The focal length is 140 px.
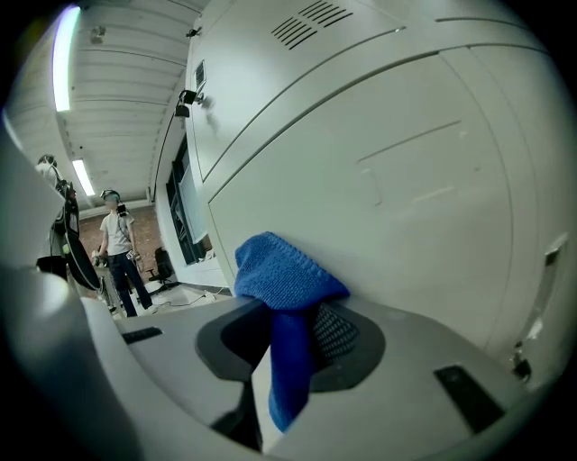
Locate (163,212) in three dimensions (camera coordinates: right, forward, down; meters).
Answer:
(-3.148, 2.669, -0.383)

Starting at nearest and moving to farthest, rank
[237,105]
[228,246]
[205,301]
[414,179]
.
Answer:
[414,179], [237,105], [228,246], [205,301]

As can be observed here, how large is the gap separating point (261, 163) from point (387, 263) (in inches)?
4.63

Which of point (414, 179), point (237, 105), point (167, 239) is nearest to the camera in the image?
point (414, 179)

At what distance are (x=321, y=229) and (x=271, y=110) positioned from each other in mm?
102

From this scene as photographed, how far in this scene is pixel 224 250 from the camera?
17.0 cm

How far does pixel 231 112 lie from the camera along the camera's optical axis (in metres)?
0.114

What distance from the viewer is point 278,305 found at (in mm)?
74

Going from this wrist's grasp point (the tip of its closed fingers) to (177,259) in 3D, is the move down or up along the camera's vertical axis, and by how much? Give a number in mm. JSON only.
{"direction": "down", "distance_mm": 733}

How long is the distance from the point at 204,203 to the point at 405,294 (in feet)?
0.784

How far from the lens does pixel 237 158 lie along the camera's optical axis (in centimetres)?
12.1

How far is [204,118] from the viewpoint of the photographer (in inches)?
5.68

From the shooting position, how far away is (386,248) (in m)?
0.071

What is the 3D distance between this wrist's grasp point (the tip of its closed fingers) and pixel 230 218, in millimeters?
96

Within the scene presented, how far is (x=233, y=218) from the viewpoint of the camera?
0.142m

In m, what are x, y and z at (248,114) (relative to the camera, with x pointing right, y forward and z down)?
(-0.039, 0.103, -0.105)

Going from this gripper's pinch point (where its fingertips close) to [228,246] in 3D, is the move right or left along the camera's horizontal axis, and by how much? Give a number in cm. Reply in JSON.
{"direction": "left", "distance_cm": 7.0}

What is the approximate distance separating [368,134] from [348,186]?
3.3cm

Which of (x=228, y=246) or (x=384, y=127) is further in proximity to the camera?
(x=228, y=246)

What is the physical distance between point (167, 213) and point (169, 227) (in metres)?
0.352

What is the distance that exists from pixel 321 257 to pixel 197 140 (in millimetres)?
230

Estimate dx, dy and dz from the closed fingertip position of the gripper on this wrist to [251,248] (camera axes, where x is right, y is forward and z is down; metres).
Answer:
(-0.025, 0.001, -0.036)

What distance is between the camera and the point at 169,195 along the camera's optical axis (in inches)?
110.15

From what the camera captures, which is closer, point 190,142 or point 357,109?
point 357,109

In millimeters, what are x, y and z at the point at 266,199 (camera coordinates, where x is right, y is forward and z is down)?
(-20, 111, -23)

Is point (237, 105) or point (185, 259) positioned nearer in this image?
point (237, 105)

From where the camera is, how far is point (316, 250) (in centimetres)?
9.6
